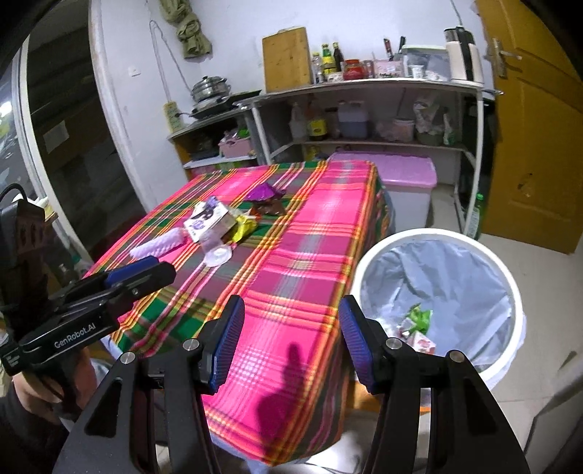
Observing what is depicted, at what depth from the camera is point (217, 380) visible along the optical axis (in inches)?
2.63

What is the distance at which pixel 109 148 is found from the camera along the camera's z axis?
7.020 feet

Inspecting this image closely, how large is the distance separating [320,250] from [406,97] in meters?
1.19

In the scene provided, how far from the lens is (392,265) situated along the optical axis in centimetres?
32.0

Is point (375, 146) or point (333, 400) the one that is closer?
point (333, 400)

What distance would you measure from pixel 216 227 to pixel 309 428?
0.28m

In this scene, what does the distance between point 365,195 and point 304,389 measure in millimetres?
324

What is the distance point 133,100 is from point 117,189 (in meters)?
2.08

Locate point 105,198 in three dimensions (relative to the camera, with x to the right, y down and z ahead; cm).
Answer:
(-256.1, -64.1, 228.8)

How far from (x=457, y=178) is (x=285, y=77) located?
46.96 inches

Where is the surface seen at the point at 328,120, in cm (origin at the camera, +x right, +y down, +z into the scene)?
(21.6, -70.2, 111.5)

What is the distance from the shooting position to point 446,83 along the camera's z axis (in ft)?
1.60

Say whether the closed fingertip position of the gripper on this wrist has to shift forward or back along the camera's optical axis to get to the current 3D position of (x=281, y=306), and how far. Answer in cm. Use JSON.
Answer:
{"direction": "forward", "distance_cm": 10.1}

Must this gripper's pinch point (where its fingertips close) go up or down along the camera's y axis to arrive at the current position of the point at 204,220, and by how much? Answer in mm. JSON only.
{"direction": "up", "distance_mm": 74}

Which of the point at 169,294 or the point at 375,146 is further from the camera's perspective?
the point at 375,146

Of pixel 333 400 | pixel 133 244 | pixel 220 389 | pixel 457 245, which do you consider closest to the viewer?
pixel 220 389

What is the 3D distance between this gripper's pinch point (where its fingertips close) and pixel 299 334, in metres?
0.09

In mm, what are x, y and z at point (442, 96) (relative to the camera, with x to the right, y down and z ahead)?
(779, -757, 755)

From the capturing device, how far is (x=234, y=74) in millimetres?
1248

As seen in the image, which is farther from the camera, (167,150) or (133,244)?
(167,150)

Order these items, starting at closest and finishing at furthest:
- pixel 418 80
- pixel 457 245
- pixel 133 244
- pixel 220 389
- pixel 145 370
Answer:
pixel 145 370 < pixel 220 389 < pixel 457 245 < pixel 133 244 < pixel 418 80

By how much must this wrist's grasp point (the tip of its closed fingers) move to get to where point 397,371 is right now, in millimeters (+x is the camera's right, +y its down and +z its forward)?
(35, 5, -70)

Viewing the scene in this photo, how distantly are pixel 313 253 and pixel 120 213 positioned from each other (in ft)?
10.23

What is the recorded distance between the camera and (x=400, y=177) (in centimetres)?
79.8

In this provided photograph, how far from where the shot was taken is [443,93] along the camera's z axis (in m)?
0.74

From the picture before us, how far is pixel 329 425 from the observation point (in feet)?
0.61

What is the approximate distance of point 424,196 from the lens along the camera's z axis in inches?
30.36
